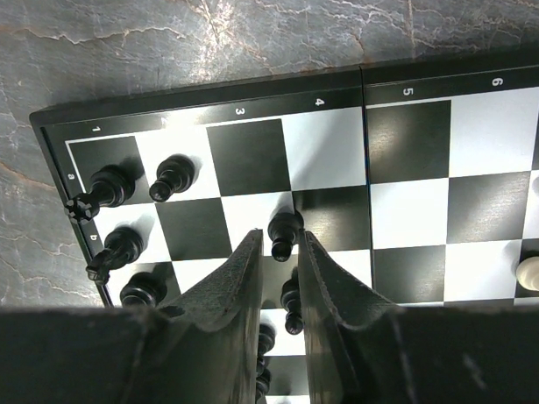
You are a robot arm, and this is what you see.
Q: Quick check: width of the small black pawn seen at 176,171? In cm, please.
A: 1.5 centimeters.
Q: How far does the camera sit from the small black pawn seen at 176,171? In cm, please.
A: 15.8 centimeters.
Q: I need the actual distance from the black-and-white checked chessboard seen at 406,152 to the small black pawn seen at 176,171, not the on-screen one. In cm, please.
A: 9.4 centimeters.
